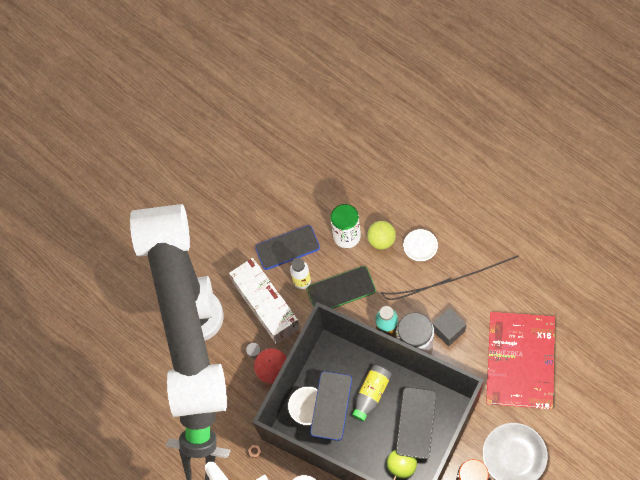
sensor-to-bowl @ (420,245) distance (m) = 2.69
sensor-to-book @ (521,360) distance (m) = 2.55
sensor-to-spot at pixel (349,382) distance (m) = 2.48
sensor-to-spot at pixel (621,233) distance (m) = 2.67
